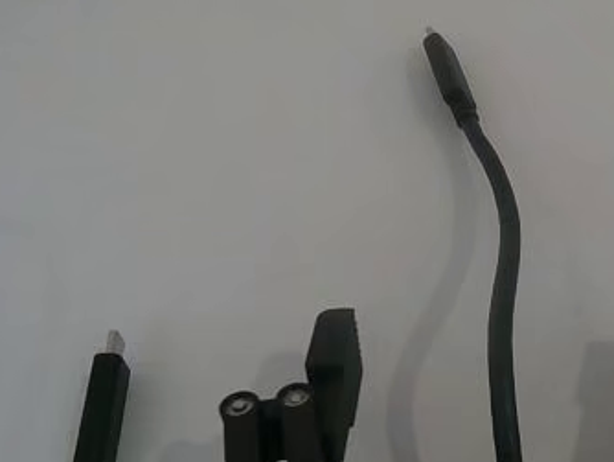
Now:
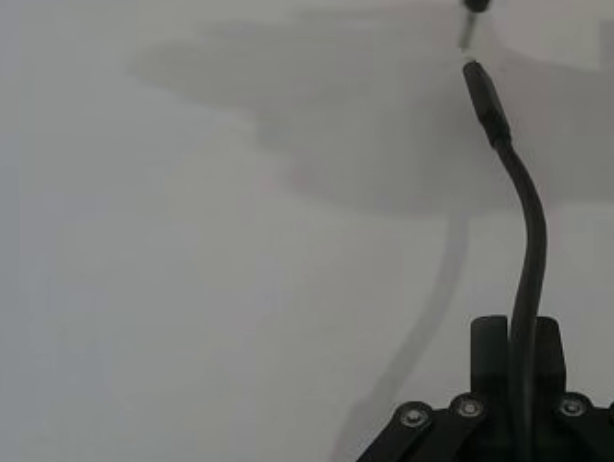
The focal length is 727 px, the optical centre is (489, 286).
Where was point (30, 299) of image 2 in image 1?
[329, 266]
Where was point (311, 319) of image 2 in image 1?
[594, 326]
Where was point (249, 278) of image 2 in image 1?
[534, 274]
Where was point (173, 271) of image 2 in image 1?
[461, 257]
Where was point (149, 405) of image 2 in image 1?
[427, 388]
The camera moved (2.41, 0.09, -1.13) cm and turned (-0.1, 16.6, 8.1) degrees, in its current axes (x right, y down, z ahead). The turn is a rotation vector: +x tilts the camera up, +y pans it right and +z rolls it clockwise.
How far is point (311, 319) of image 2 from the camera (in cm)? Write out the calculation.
In image 1: (594, 326)
Lens distortion: small
With the camera's turn undone = (594, 326) rotated by (0.1, -16.6, -8.1) degrees = (387, 324)
Parallax in x = 387 - 311 = 76 px
Pixels from centre = 387 - 489 = -102 px
Depth = (focal length * move right - pixels from centre * move ahead) / parallax = (727 * 2.41 - (-102) * (-1.13)) / 76 = (1752.07 - 115.26) / 76 = 1636.81 / 76 = 21.5 cm
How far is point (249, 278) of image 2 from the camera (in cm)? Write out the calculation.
In image 1: (534, 274)
Lens distortion: small
With the camera's turn undone = (534, 274) rotated by (0.1, -16.6, -8.1) degrees = (319, 281)
Parallax in x = 319 - 249 = 70 px
Pixels from centre = 319 - 489 = -170 px
Depth = (focal length * move right - pixels from centre * move ahead) / parallax = (727 * 2.41 - (-170) * (-1.13)) / 70 = (1752.07 - 192.1) / 70 = 1559.97 / 70 = 22.3 cm
